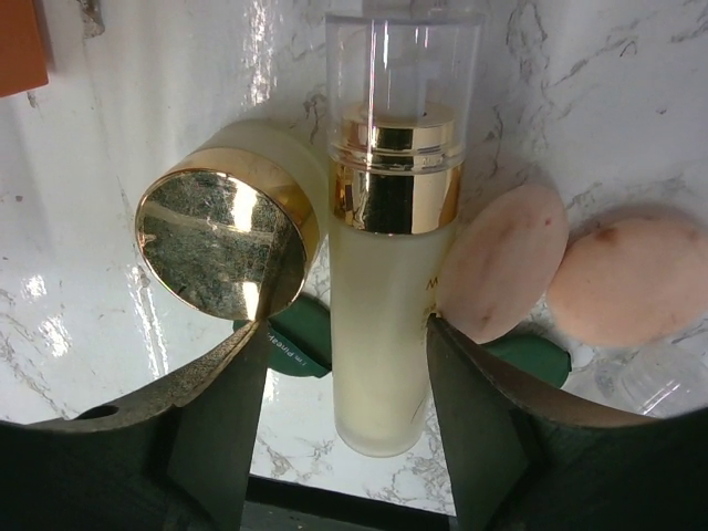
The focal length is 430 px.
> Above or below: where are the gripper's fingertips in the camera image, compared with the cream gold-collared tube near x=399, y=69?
Below.
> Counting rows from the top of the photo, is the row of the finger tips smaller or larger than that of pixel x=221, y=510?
Smaller.
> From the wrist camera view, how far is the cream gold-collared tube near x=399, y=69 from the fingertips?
About 82 millimeters.
